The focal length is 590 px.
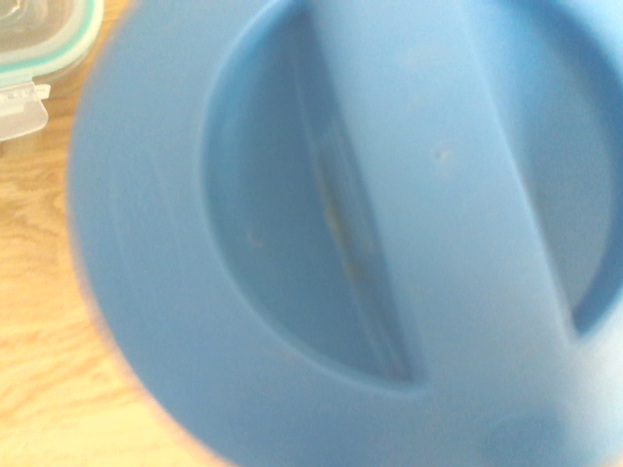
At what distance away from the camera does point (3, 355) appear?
0.323 metres

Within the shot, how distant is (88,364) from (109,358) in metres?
0.012

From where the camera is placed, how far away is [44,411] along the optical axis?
0.321 metres

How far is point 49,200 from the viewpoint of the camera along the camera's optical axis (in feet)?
1.112

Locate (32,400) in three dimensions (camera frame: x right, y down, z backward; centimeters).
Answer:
(-15.1, 9.3, -32.1)

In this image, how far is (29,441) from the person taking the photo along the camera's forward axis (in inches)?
12.50

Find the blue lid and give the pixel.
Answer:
[321,234]

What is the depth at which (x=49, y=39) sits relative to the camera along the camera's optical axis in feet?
0.956

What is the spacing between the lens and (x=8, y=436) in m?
0.317

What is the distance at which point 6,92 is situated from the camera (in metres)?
0.290

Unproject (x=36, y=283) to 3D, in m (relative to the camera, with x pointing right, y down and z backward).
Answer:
(-0.153, 0.031, -0.331)

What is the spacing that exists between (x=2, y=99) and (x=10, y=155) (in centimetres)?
5.7

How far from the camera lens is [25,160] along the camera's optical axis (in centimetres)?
34.1

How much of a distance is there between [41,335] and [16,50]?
15.0cm

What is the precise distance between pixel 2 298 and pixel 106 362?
0.067m
